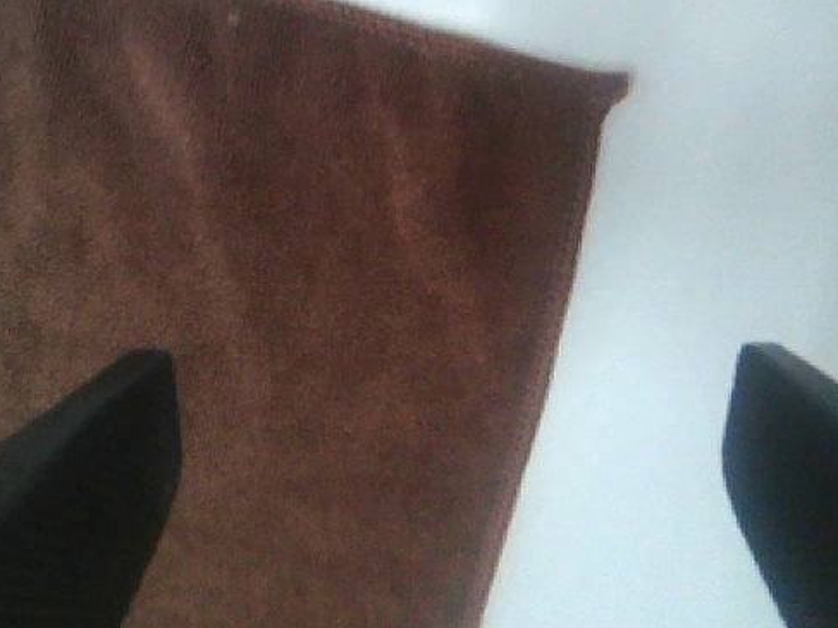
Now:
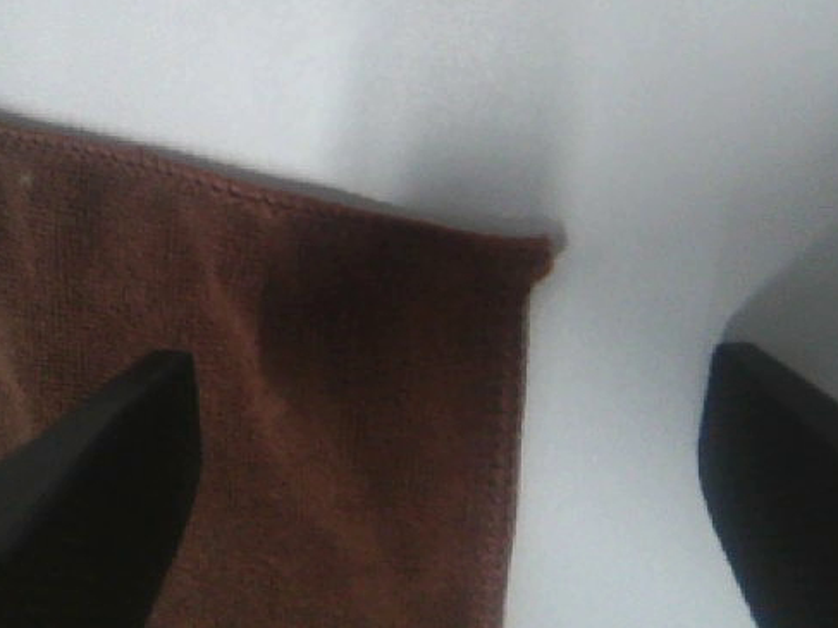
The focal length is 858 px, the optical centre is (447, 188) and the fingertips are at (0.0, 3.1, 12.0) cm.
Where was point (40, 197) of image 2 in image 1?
[244, 32]
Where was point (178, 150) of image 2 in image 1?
[357, 0]
